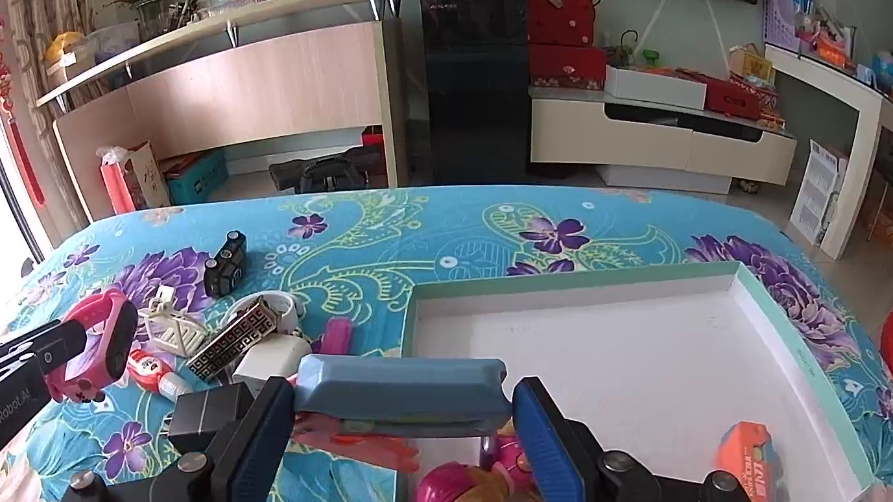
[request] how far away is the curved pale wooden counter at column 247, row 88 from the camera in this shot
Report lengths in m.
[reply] About 1.34 m from the camera.
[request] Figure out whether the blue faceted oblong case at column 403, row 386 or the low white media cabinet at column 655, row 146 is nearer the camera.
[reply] I'd say the blue faceted oblong case.
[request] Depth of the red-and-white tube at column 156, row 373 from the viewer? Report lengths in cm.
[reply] About 25 cm from the camera.
